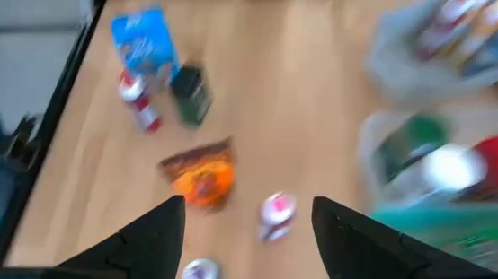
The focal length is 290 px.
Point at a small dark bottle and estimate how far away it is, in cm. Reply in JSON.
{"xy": [191, 91], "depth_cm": 39.5}
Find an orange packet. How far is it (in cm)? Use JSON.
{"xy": [199, 170], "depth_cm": 32.6}
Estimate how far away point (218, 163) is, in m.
0.33
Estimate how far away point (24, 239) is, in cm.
40.4
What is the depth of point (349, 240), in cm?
8.0
